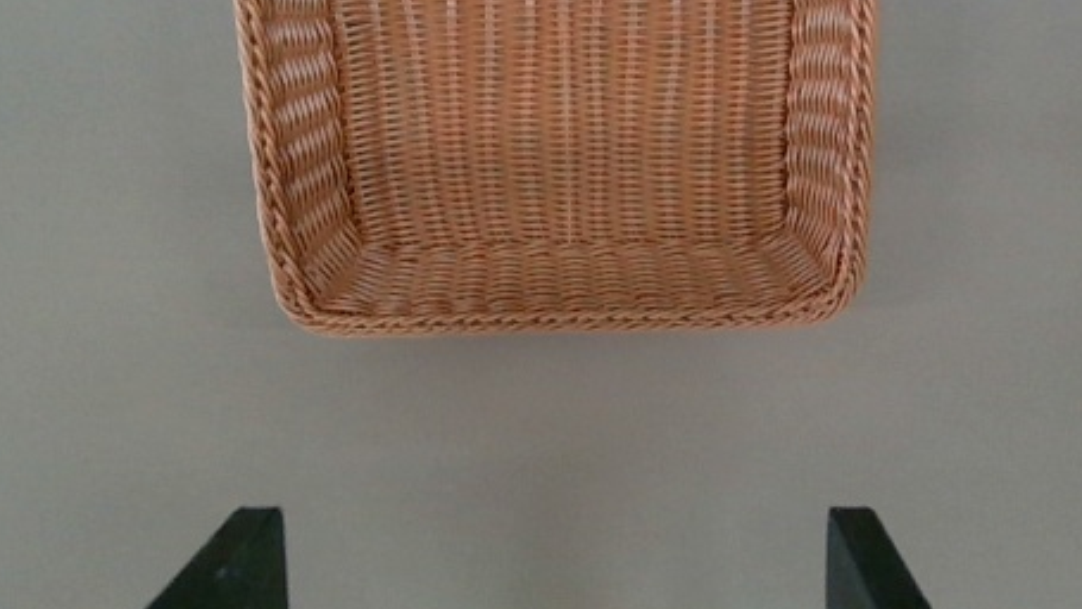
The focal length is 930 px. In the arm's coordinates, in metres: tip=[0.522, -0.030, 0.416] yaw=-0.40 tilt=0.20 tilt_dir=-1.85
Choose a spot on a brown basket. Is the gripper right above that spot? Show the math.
Brown basket: at (543, 110)
Spot straight below the gripper: (581, 92)
Error right in the image ≈ -0.024 m
Error up in the image ≈ -0.011 m
Image right, in the arm's axes = (cos(yaw), sin(yaw)) = (cos(-0.40), sin(-0.40)) = (0.921, -0.389)
Image up, in the arm's axes = (-sin(yaw), cos(yaw)) = (0.389, 0.921)
Move = error right · image right + error up · image up = -0.024 · (0.921, -0.389) + (-0.011) · (0.389, 0.921) = (-0.026, -0.001) m
New position = tip + move = (0.522, -0.030) + (-0.026, -0.001) = (0.496, -0.031) m
Length of the move = √((-0.026)² + (-0.001)²) = 0.026 m
Lined up (within 0.02 m)? 0.026 ≥ 0.02, so no
